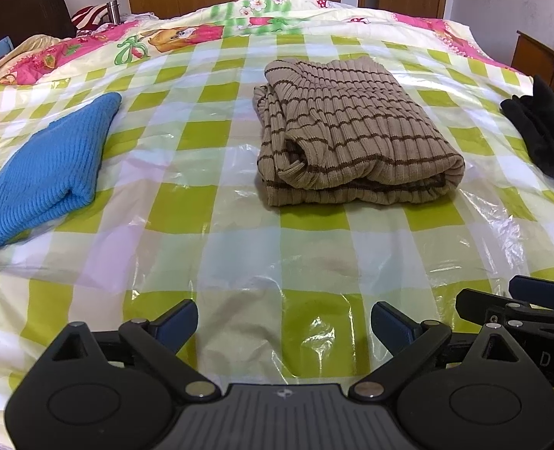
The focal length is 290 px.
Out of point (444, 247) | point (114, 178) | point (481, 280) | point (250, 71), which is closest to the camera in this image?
point (481, 280)

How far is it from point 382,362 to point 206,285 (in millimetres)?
123

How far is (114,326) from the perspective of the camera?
0.164 meters

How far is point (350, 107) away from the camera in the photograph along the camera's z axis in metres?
0.257

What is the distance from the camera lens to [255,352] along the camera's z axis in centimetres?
15.7

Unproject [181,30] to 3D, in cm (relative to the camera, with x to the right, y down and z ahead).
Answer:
(-23.8, -48.6, 56.8)

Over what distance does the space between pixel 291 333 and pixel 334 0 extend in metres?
2.370

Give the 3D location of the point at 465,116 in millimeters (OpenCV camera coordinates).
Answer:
(269, -161, 328)

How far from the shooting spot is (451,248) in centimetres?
20.3

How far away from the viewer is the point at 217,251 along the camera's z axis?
203 mm

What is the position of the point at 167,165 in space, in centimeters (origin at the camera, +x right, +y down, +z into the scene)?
(-10.9, -6.0, 27.0)

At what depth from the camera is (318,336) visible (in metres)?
0.164

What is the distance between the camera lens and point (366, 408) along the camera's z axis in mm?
51

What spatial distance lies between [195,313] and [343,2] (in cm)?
274.2

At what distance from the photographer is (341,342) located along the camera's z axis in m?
0.161

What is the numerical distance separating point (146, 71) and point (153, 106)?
0.595 ft

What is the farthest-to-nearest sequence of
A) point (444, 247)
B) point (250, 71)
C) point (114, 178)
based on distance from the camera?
1. point (250, 71)
2. point (114, 178)
3. point (444, 247)

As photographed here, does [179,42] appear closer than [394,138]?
No

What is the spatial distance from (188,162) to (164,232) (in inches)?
3.53

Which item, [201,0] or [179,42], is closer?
[179,42]

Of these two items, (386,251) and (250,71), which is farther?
(250,71)

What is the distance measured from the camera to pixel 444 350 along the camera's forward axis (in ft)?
0.257

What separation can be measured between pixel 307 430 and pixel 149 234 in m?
0.202
